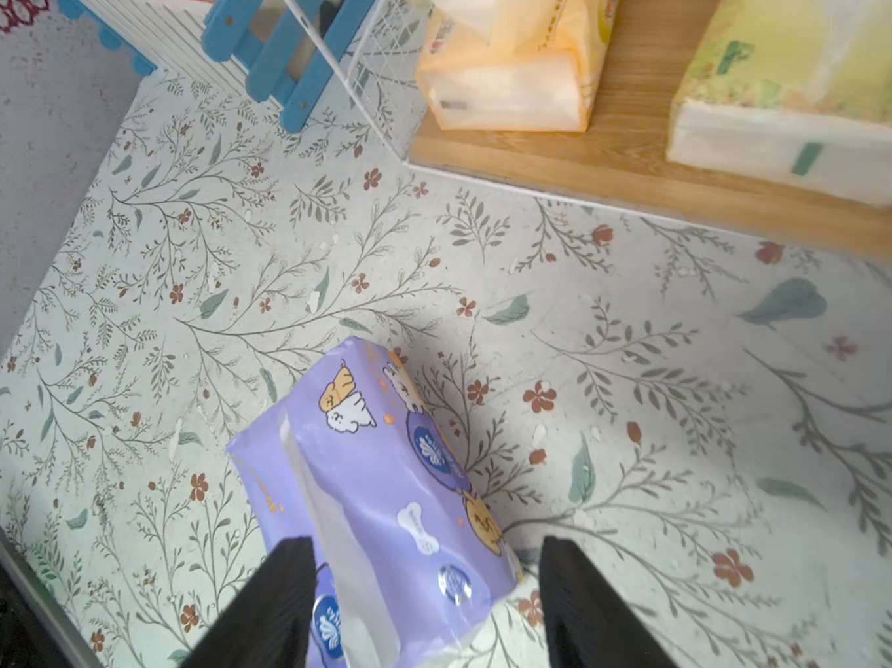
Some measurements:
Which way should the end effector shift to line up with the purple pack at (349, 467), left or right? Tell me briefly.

Going by the photo, left.

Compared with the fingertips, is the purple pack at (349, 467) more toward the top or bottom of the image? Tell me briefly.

The purple pack at (349, 467) is nearer the top of the image than the fingertips.

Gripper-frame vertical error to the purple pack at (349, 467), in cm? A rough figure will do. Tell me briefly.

The gripper should go 7 centimeters down.

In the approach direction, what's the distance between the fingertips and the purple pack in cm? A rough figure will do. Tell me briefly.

Roughly 9 centimeters ahead of the tips.

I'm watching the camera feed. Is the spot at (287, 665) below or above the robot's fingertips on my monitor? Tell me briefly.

The spot at (287, 665) appears below the robot's fingertips in the image.

